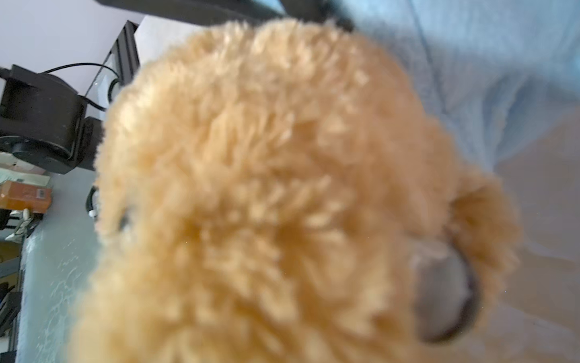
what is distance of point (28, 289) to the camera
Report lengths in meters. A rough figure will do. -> Its depth is about 0.49 meters.
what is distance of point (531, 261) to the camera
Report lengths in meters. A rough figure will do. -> Its depth is about 0.13 meters.
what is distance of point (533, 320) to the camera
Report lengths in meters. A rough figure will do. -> Its depth is about 0.13 meters.
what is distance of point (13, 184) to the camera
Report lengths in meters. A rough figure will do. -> Its depth is about 0.48 meters.
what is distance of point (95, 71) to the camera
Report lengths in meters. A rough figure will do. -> Its depth is about 0.53 meters.
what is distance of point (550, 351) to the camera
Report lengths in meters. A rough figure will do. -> Its depth is about 0.13 meters.
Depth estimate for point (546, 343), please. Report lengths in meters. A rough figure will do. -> Roughly 0.13 meters.
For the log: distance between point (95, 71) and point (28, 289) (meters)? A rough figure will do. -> Straight line: 0.45 meters.
